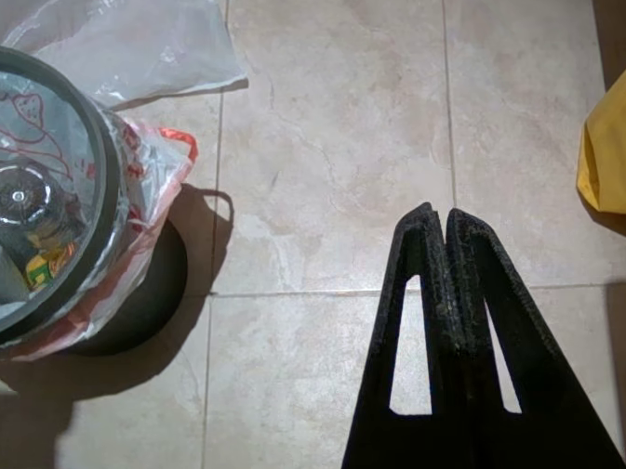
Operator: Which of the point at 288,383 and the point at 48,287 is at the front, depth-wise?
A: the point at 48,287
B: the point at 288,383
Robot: A
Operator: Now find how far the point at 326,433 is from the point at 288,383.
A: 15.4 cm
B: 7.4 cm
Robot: B
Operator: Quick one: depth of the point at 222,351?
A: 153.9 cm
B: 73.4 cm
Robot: B
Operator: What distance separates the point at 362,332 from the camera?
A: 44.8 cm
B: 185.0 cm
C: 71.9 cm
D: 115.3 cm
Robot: C
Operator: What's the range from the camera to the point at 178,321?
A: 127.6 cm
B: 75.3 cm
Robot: B
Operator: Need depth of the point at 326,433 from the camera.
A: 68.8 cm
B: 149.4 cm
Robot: A
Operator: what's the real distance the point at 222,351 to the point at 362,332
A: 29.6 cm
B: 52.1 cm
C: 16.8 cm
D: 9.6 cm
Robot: C
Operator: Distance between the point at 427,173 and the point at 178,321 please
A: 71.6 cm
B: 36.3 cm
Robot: B
